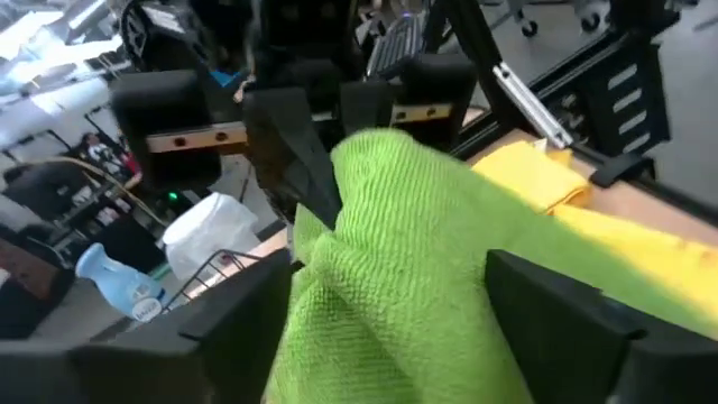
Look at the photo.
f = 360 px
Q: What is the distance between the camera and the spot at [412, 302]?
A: 9.7 cm from the camera.
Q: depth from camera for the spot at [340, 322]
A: It's roughly 10.6 cm from the lens.
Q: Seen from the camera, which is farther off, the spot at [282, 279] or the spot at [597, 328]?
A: Looks like the spot at [282, 279].
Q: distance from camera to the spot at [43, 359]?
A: The camera is 3.5 cm from the spot at [43, 359].
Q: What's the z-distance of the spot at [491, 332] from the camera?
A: Estimated at 9.8 cm.
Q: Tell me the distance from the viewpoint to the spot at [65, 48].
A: It's roughly 456.0 cm from the lens.
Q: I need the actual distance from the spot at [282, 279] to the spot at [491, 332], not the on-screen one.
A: Close to 5.8 cm.
